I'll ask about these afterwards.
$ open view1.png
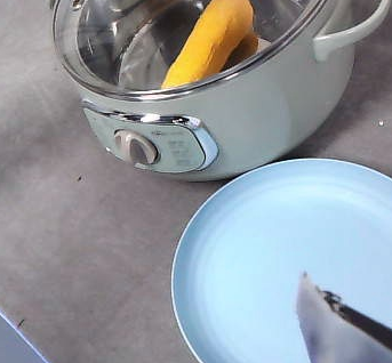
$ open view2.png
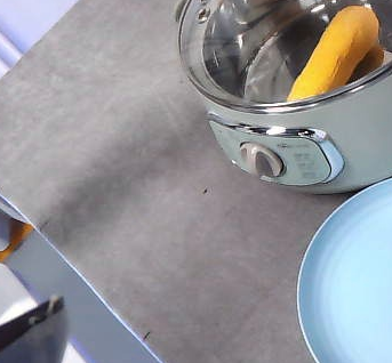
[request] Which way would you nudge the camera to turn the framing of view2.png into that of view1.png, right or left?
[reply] right
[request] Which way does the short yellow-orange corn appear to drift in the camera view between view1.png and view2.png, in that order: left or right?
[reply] right
